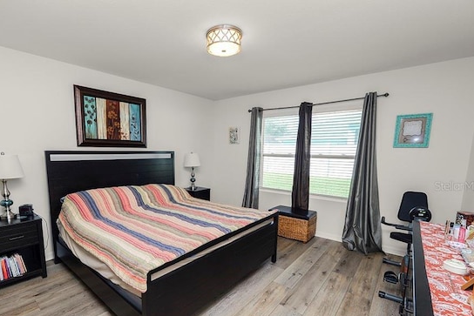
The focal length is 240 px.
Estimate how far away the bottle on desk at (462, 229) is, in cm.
172.0
